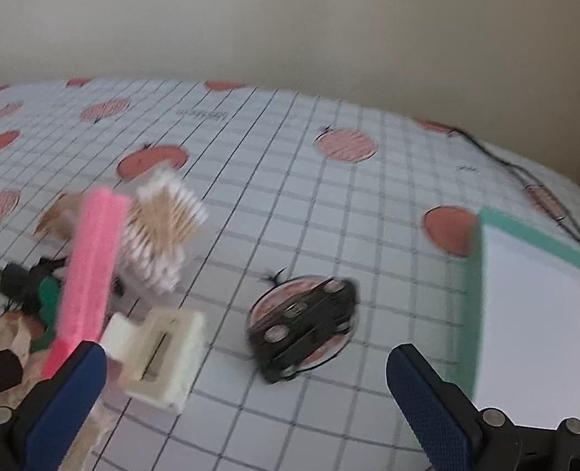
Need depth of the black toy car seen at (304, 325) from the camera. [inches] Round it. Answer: 7 inches.
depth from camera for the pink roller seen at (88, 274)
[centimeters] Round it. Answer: About 14 centimeters from the camera.
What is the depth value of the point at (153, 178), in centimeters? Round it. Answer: Depth: 22 centimeters.
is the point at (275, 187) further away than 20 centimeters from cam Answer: Yes.
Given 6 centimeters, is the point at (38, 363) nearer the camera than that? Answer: No.
